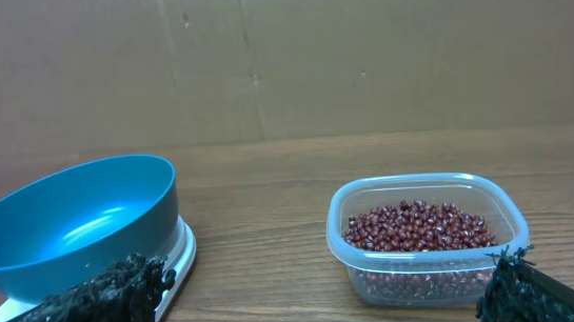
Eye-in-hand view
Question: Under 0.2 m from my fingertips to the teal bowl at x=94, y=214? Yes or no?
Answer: no

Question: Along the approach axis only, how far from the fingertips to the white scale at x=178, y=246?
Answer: 0.196 m

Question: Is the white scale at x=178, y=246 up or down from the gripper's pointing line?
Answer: down

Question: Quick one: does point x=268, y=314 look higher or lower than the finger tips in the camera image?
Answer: lower

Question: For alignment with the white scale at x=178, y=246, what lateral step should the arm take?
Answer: left: 0.152 m

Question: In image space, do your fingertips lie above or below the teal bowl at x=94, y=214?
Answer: below

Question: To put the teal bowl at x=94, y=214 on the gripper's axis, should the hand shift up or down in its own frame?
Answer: down

